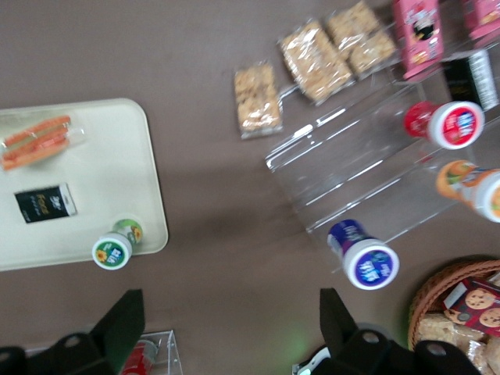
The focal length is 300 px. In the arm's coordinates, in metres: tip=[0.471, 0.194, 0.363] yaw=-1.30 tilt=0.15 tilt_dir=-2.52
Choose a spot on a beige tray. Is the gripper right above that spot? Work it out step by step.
Beige tray: pixel (108, 171)
Where the gripper would land: (237, 162)
Offset right in the image ~ -0.216 m
Offset up in the image ~ -0.008 m
Image right, in the arm's axes = (cos(yaw), sin(yaw)) = (cos(-1.30), sin(-1.30)) = (0.267, -0.964)
Image up, in the arm's axes = (-sin(yaw), cos(yaw)) = (0.964, 0.267)
Move = offset right * image right + offset up * image up = -0.216 * (0.267, -0.964) + (-0.008) * (0.964, 0.267) = (-0.065, 0.206) m
Goal = tip + move = (0.471, 0.194) + (-0.065, 0.206) = (0.406, 0.400) m
Length of the move = sqrt((-0.065)**2 + 0.206**2) = 0.216 m
Lined up (within 0.02 m)? 0.216 >= 0.02, so no
